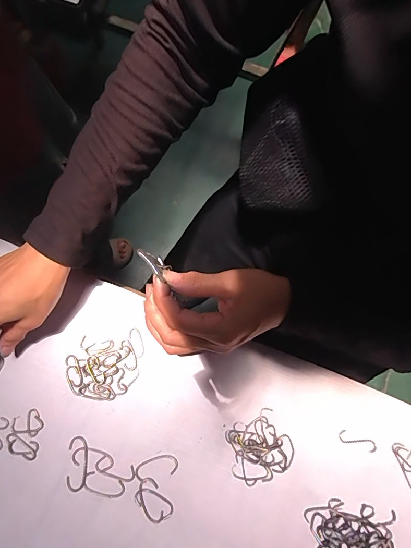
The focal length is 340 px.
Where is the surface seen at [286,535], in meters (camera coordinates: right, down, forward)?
(0.074, 0.245, 0.324)

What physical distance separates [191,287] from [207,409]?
14.3 cm

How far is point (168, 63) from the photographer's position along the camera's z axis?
0.275 metres

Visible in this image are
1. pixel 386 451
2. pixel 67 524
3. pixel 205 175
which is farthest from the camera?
pixel 205 175

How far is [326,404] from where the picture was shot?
0.344m

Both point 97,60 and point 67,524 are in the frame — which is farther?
point 97,60

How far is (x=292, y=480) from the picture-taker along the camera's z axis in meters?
0.330

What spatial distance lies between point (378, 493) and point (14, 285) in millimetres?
382

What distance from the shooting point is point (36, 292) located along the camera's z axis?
27.7 centimetres

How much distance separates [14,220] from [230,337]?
396 mm

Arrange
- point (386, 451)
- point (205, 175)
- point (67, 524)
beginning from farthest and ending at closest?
1. point (205, 175)
2. point (386, 451)
3. point (67, 524)

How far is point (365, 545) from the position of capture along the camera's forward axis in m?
0.323

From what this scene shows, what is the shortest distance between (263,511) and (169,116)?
0.369 meters

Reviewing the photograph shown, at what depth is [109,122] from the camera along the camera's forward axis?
27.2 centimetres

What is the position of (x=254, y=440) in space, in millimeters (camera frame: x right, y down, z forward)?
(46, 163, 337)

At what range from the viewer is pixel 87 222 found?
0.282 meters

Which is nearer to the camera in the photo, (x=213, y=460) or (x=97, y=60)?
(x=213, y=460)

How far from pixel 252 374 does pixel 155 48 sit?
0.302 metres

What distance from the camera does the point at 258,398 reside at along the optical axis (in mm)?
343

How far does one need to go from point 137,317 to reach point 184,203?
923 mm

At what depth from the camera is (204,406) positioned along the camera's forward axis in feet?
1.116

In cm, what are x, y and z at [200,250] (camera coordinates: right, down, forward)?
(-1.0, -3.6, 53.4)

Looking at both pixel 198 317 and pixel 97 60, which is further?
pixel 97 60
